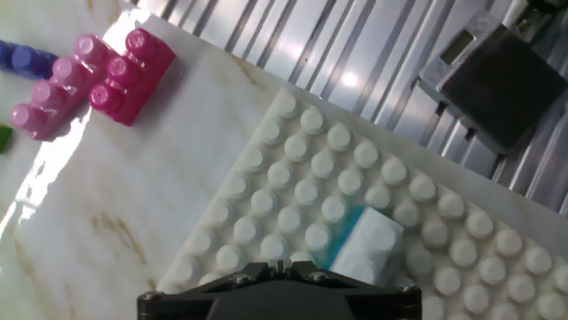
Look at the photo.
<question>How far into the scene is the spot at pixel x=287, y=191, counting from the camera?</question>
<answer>11.8 inches</answer>
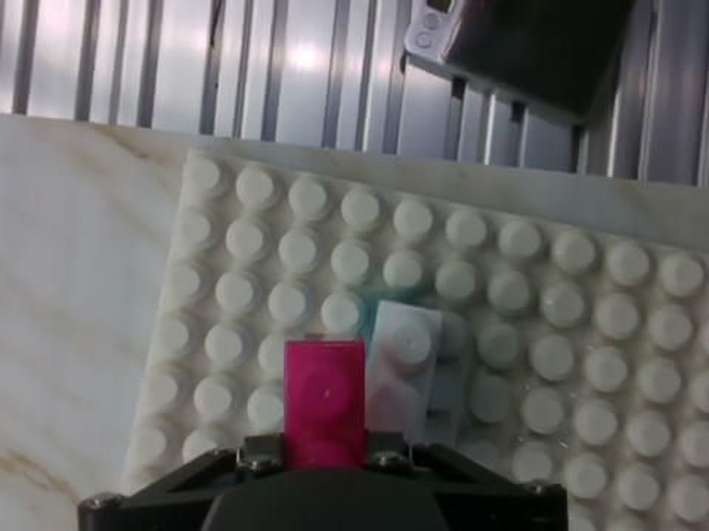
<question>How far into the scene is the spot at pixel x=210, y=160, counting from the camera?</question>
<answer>15.2 inches</answer>
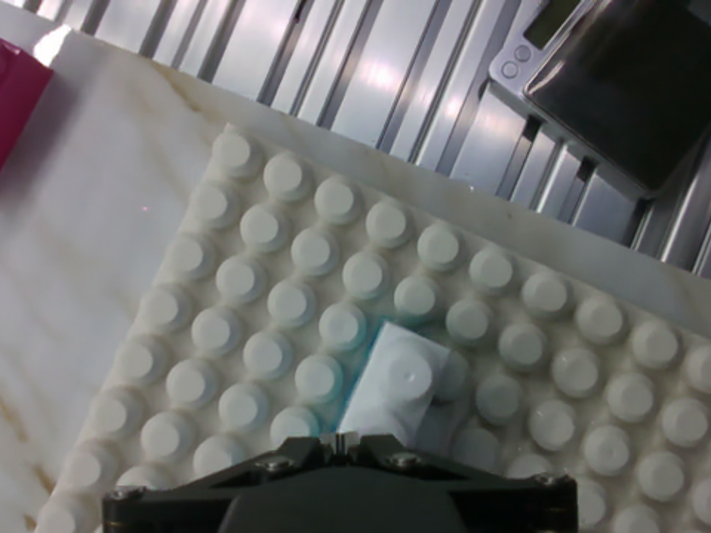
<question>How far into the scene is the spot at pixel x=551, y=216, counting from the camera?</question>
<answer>16.1 inches</answer>
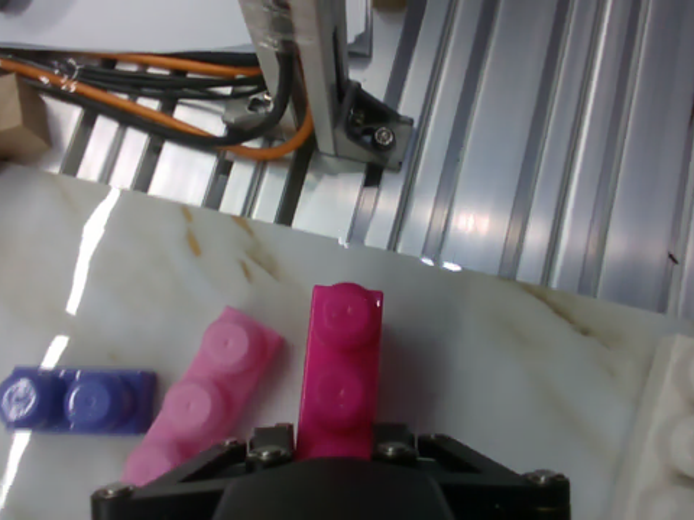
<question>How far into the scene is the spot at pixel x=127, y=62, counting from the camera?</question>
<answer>14.4 inches</answer>
